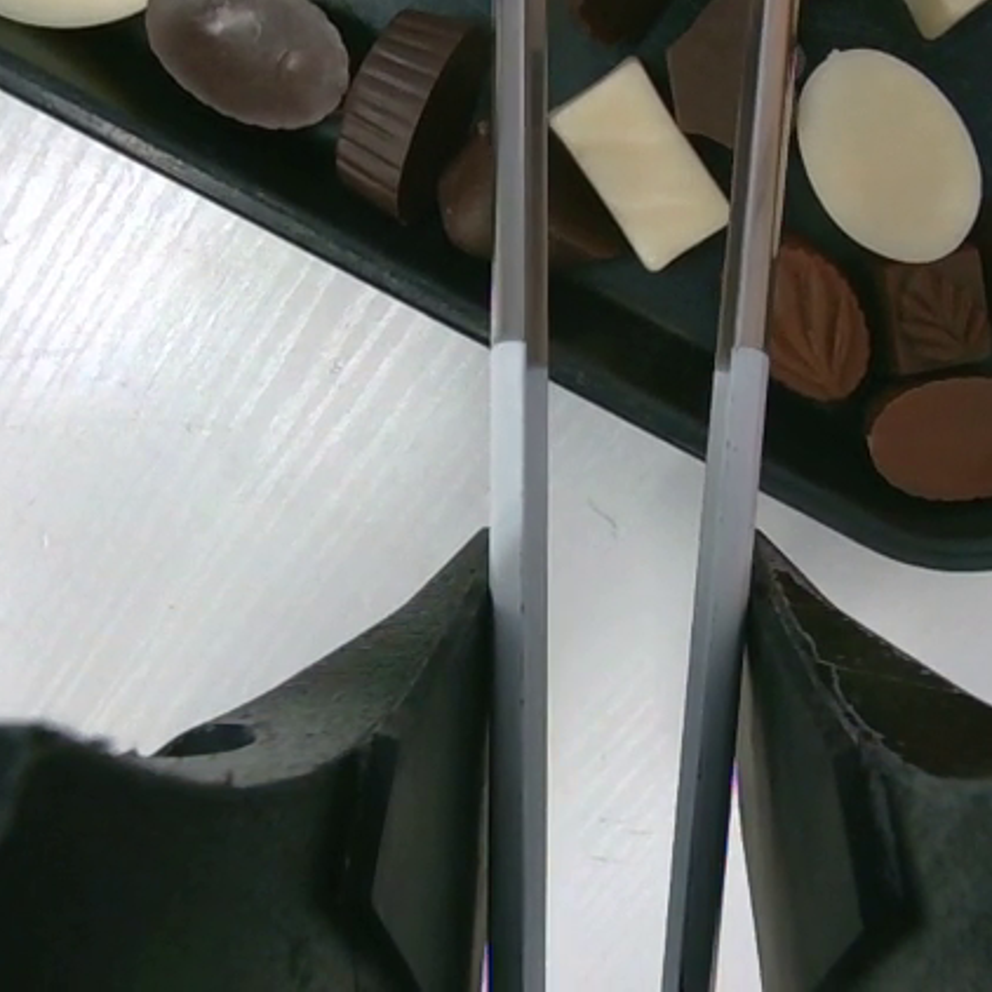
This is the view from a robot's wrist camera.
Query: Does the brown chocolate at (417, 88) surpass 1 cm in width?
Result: Yep
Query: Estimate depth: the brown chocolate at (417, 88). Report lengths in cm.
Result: 17.0
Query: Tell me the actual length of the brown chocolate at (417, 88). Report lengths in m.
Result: 0.034
